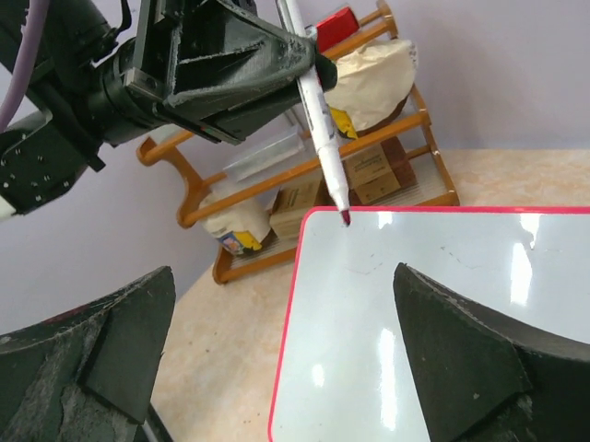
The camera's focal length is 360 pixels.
1. Am I to the right of the marker located at (x=318, y=115), meaning I should slide left? (Y/N)
N.
2. How much further along its pointing direction must the tool tip go to reach the level of the marker located at (x=318, y=115)? Answer in a sentence.
The fingertips would draw even with the marker located at (x=318, y=115) after a forward move of 5.9 cm.
